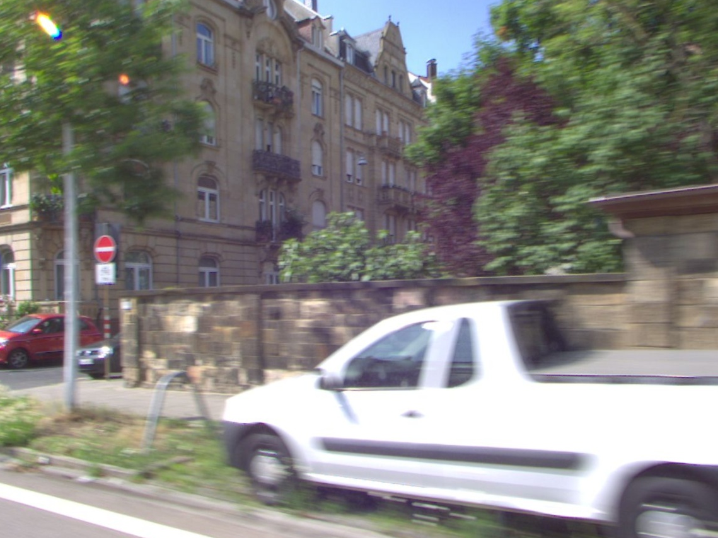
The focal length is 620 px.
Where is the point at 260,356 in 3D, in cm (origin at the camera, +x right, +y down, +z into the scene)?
(-164, 140, 1024)

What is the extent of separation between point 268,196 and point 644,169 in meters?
25.7

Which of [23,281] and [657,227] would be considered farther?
[23,281]

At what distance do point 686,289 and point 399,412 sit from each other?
4.47 meters

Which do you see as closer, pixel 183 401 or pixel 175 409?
pixel 175 409

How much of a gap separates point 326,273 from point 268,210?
2024 centimetres

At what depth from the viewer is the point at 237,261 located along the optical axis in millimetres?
31785

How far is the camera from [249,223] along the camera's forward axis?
107ft

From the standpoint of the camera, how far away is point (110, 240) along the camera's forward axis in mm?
14156

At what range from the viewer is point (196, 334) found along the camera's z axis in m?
11.1

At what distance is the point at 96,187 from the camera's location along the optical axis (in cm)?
760

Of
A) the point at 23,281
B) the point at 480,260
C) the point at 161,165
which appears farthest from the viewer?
the point at 23,281

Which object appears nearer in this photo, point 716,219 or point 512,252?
point 716,219

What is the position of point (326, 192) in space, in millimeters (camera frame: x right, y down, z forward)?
(-2011, -4513, 38720)

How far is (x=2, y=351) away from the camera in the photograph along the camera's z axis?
18.3 m

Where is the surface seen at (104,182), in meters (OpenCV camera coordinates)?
(-2.86, -0.93, 7.08)

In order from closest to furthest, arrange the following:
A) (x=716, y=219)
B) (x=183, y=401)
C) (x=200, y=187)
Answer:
(x=716, y=219)
(x=183, y=401)
(x=200, y=187)

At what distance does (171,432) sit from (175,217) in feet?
10.7

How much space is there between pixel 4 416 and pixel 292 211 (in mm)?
28654

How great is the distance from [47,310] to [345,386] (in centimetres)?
2282

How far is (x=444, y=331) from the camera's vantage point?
4.14 meters

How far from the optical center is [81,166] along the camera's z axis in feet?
22.7

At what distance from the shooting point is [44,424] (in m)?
7.36
